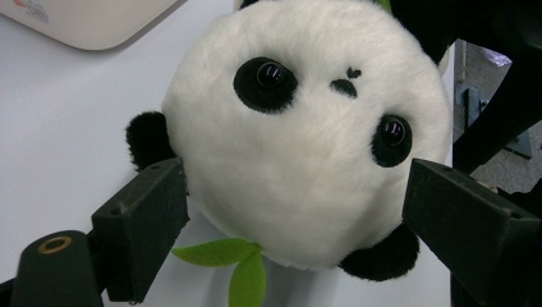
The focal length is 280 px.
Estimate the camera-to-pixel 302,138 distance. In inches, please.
around 4.0 inches

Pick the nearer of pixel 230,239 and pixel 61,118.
pixel 230,239

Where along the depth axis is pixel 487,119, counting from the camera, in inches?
around 16.7 inches

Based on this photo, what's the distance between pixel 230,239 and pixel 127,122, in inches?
around 5.1 inches

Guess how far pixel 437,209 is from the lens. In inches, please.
around 3.0 inches

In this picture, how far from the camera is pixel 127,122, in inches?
around 7.6 inches

